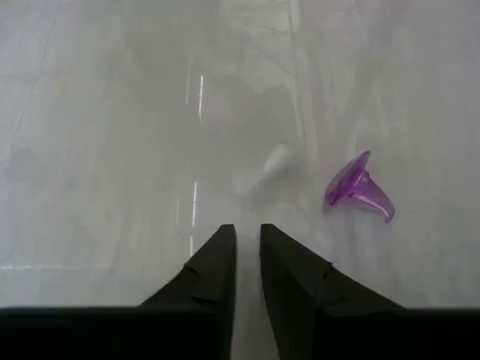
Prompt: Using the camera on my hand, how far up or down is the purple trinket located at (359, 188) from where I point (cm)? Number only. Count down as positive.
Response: -1.6

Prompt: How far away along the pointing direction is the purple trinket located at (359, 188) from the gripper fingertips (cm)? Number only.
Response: 0.7

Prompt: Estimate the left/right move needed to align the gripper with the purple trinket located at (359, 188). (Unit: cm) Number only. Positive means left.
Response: -3.8

